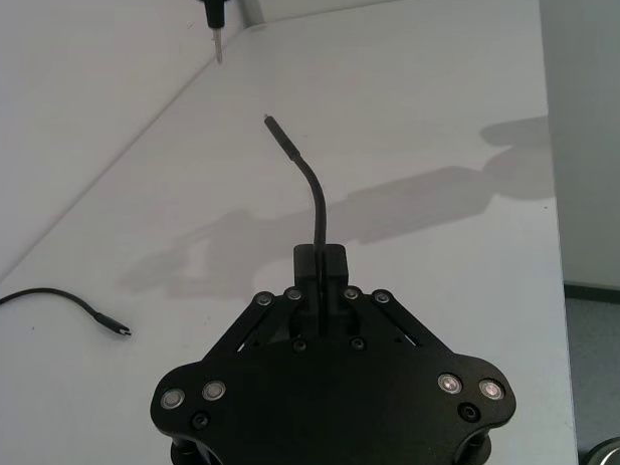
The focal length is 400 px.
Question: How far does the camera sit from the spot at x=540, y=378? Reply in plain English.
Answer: It's roughly 210 millimetres from the lens.

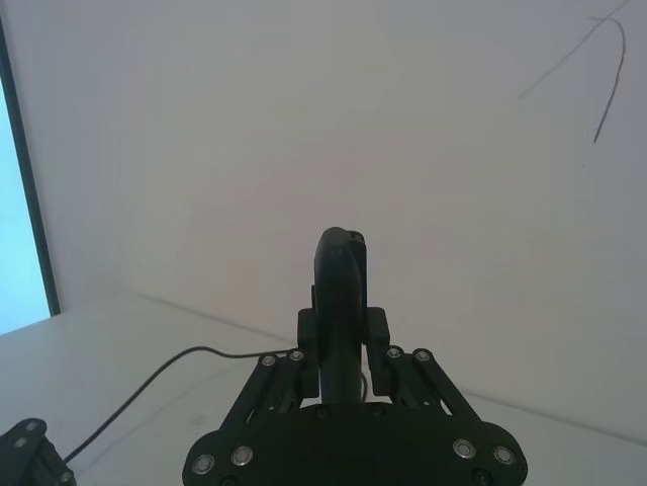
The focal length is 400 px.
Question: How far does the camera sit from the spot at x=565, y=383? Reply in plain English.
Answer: It's roughly 446 millimetres from the lens.

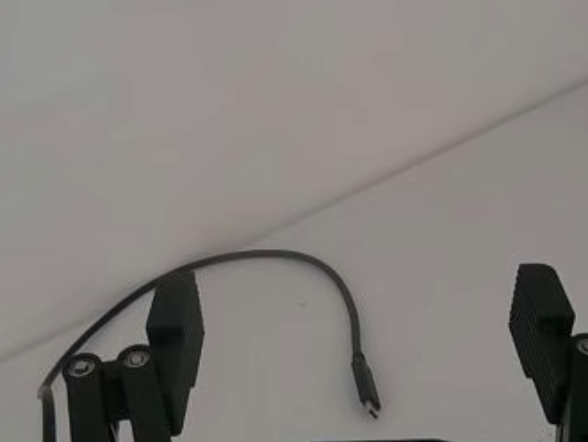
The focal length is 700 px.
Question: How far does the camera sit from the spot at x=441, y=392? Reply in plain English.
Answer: It's roughly 368 millimetres from the lens.

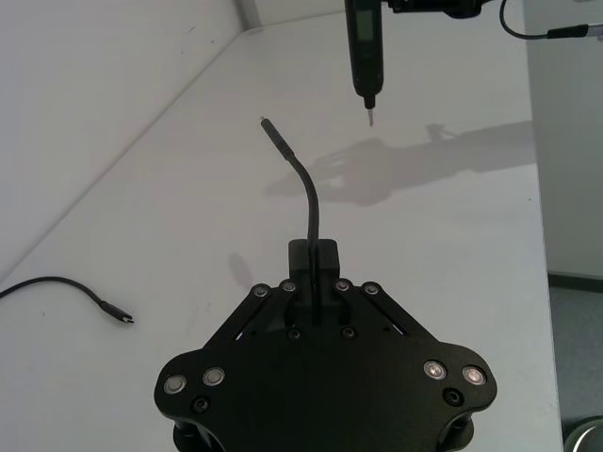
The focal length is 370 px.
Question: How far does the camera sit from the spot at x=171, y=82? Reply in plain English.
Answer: It's roughly 670 millimetres from the lens.

